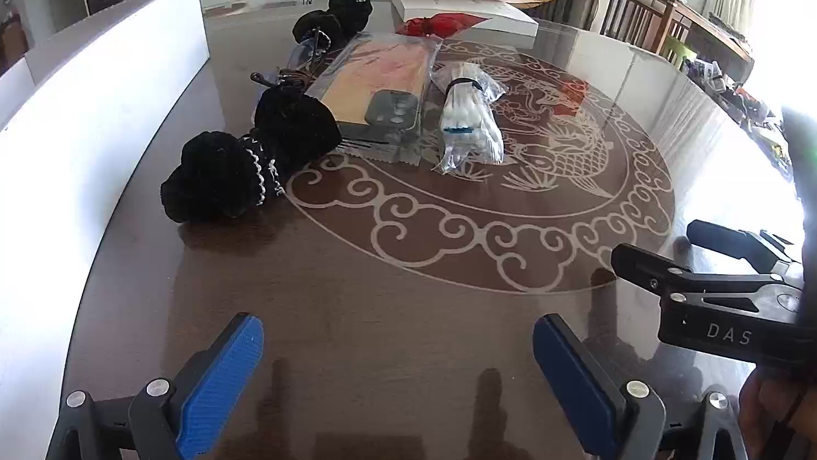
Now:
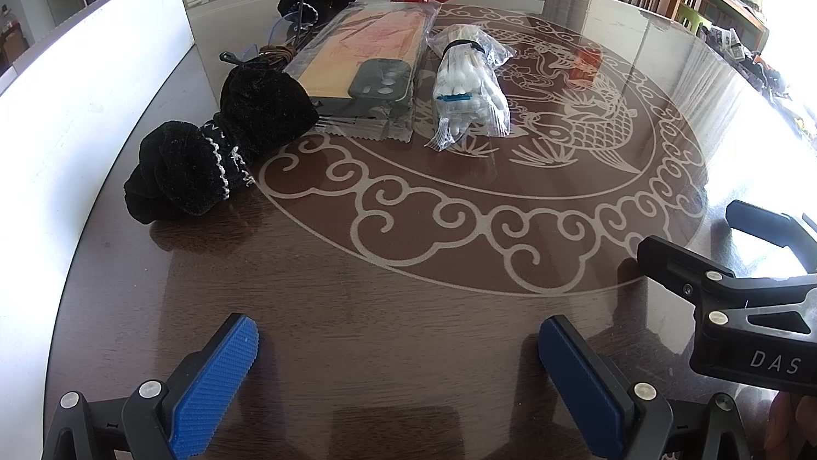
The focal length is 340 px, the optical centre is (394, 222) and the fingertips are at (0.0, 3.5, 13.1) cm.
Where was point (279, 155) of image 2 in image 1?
[304, 170]
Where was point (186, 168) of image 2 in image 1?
[230, 174]
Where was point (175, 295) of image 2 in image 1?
[197, 292]
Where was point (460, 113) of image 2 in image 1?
[462, 143]
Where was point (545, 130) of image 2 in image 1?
[531, 160]
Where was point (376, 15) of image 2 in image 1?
[385, 47]
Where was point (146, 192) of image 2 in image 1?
[186, 193]
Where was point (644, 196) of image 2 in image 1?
[615, 217]
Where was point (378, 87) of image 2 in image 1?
[390, 117]
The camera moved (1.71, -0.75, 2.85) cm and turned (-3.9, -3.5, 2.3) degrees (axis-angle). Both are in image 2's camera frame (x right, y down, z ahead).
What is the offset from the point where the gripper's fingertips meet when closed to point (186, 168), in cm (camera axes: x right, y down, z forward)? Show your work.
Match in image 1: (230, 174)
Lens distortion: too large to triangulate
Depth ≈ 12.6 cm
Right of the camera ≈ -9.0 cm
Down from the camera ≈ -2.3 cm
From the fingertips = (right, down, depth) - fingertips = (-9.0, -2.3, 12.6) - (0.0, 3.5, 13.1) = (-9.0, -5.8, -0.5) cm
If I closed now, would that point be between the fingertips? no
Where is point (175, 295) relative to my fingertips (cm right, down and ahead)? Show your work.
Match in image 1: (197, 292)
Lens distortion: too large to triangulate
Depth ≈ 12.5 cm
Right of the camera ≈ -9.7 cm
Down from the camera ≈ 3.2 cm
From the fingertips = (right, down, depth) - fingertips = (-9.7, 3.2, 12.5) - (0.0, 3.5, 13.1) = (-9.7, -0.3, -0.6) cm
If I closed now, would that point be between the fingertips? no
